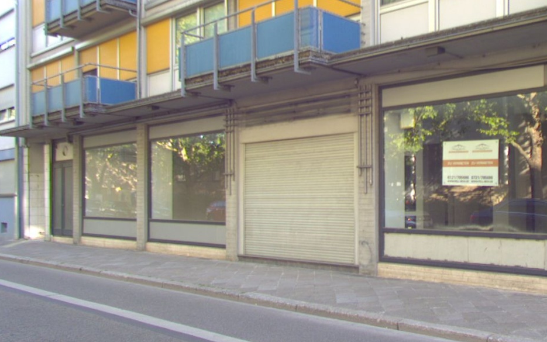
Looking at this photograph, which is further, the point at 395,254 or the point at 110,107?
the point at 110,107

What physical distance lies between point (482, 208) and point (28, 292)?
47.7 ft

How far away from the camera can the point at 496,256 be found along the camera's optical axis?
28.0 ft

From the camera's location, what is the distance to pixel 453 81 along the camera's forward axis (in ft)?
30.3

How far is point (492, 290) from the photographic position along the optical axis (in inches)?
331

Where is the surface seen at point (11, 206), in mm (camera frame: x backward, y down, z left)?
(-23572, 1320, 9811)

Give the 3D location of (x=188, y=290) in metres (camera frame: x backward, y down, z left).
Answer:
(-10.30, 2.01, 1.44)

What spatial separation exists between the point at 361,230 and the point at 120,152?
11361 millimetres

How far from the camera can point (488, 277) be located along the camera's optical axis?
8.58m

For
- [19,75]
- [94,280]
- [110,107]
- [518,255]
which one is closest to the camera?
[518,255]

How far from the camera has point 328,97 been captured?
1110 centimetres

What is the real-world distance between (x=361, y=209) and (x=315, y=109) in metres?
2.28

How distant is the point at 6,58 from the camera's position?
2421 cm

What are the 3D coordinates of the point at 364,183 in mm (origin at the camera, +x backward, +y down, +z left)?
(-10406, 223, -1650)

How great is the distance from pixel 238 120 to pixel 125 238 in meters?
5.96

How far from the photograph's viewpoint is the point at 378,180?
10.3 metres

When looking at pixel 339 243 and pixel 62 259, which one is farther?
pixel 62 259

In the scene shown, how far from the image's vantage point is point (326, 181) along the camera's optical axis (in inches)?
446

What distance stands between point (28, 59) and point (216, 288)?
52.2 feet

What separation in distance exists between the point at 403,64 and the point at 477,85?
1.31m

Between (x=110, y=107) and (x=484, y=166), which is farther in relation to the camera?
(x=110, y=107)

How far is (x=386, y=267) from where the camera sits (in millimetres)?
10088

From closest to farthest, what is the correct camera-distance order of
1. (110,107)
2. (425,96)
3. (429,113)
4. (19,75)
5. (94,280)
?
(425,96)
(429,113)
(94,280)
(110,107)
(19,75)
